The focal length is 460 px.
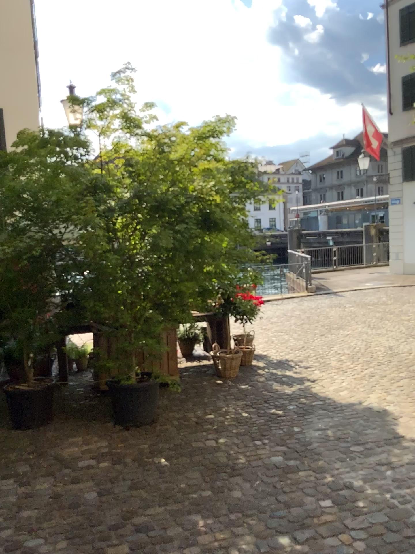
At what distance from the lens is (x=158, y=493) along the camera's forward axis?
299cm

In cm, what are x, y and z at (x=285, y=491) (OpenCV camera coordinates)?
(49, 138, 294)

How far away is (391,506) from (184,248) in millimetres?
2434

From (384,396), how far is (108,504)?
3.09m

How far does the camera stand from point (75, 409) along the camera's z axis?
485cm

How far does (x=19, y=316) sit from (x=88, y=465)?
1546 mm

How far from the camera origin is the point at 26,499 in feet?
9.71

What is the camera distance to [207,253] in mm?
4082

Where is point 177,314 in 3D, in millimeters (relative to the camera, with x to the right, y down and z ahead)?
(-297, 367, 4402)

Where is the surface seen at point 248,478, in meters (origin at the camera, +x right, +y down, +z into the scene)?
(0.27, 1.38, 3.14)

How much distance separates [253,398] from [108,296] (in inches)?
76.9

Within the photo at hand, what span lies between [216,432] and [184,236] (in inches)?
67.9

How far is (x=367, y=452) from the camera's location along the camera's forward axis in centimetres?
345

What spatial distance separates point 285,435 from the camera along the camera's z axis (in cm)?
387

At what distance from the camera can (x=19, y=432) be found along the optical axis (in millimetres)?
4207

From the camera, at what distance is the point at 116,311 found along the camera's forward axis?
13.9 ft

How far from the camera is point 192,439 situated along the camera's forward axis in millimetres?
3873
